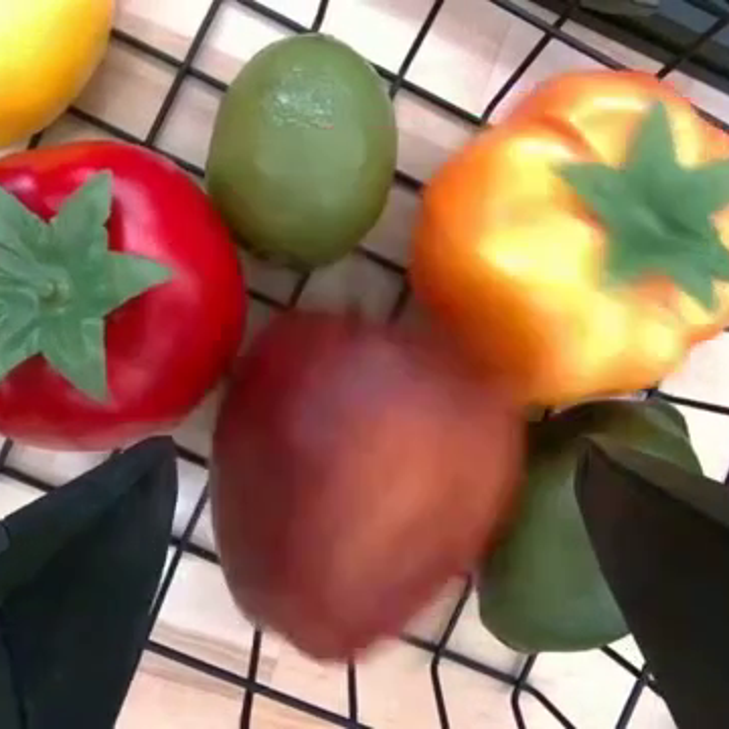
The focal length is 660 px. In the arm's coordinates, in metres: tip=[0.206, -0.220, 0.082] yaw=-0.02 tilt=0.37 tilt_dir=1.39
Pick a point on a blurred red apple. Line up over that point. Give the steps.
Blurred red apple: pixel (365, 476)
Going straight down, the gripper lands at: (377, 455)
Offset right in the picture: about -0.002 m
Offset up in the picture: about -0.004 m
Picture right, in the arm's axes = (cos(yaw), sin(yaw)) = (cos(-0.02), sin(-0.02)) = (1.000, -0.020)
Picture up, in the arm's axes = (-sin(yaw), cos(yaw)) = (0.020, 1.000)
Move = offset right * picture right + offset up * picture up = -0.002 * (1.000, -0.020) + (-0.004) * (0.020, 1.000) = (-0.002, -0.004) m
Goal = tip + move = (0.206, -0.220) + (-0.002, -0.004) = (0.204, -0.224) m
Distance to move = sqrt((-0.002)^2 + (-0.004)^2) = 0.004 m
Lined up to begin with (within 0.02 m)? 0.004 < 0.02, so yes
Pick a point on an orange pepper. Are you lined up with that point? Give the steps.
Orange pepper: pixel (590, 231)
Going straight down, the gripper lands at: (377, 455)
Offset right in the picture: about 0.048 m
Offset up in the picture: about 0.048 m
Picture right, in the arm's axes = (cos(yaw), sin(yaw)) = (cos(-0.02), sin(-0.02)) = (1.000, -0.020)
Picture up, in the arm's axes = (-sin(yaw), cos(yaw)) = (0.020, 1.000)
Move = offset right * picture right + offset up * picture up = 0.048 * (1.000, -0.020) + 0.048 * (0.020, 1.000) = (0.049, 0.047) m
Goal = tip + move = (0.206, -0.220) + (0.049, 0.047) = (0.255, -0.173) m
Distance to move = sqrt(0.049^2 + 0.047^2) = 0.068 m
Lined up (within 0.02 m)? 0.068 >= 0.02, so no
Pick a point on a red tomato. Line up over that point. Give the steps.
Red tomato: pixel (71, 284)
Going straight down, the gripper lands at: (377, 455)
Offset right in the picture: about -0.059 m
Offset up in the picture: about 0.033 m
Picture right, in the arm's axes = (cos(yaw), sin(yaw)) = (cos(-0.02), sin(-0.02)) = (1.000, -0.020)
Picture up, in the arm's axes = (-sin(yaw), cos(yaw)) = (0.020, 1.000)
Move = offset right * picture right + offset up * picture up = -0.059 * (1.000, -0.020) + 0.033 * (0.020, 1.000) = (-0.058, 0.034) m
Goal = tip + move = (0.206, -0.220) + (-0.058, 0.034) = (0.148, -0.186) m
Distance to move = sqrt((-0.058)^2 + 0.034^2) = 0.067 m
Lined up to begin with (within 0.02 m)? 0.067 >= 0.02, so no
